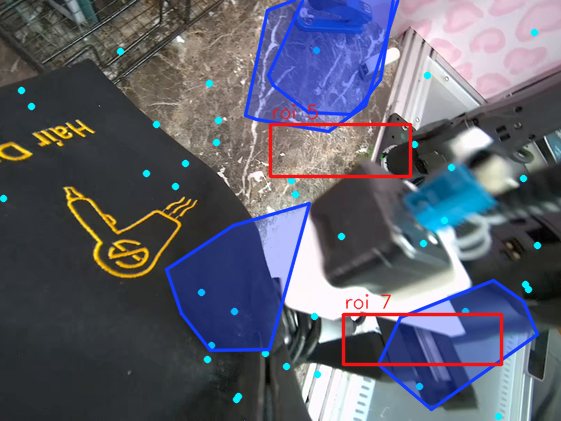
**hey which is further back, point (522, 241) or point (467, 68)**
Point (467, 68) is further away.

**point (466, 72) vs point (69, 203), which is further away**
That would be point (466, 72).

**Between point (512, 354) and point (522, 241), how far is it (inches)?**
Just about 26.1 in.

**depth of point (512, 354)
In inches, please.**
Approximately 22.1 in.

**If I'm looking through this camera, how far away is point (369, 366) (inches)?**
4.7 in or so.

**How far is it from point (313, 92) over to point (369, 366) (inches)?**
15.7 in

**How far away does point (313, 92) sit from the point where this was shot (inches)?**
Somewhere near 16.3 in.

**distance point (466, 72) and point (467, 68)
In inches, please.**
0.4 in or so.

